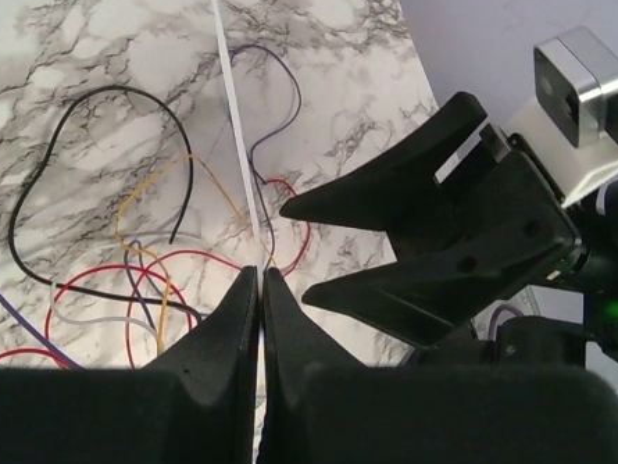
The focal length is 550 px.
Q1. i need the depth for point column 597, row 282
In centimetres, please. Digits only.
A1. 33.5

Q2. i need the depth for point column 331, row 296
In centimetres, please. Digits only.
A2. 27.7

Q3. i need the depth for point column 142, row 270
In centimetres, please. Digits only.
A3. 34.4

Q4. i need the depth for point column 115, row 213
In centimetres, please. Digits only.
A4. 33.5

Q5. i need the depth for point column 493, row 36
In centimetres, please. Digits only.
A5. 70.7

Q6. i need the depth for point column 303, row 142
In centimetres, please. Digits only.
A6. 48.7

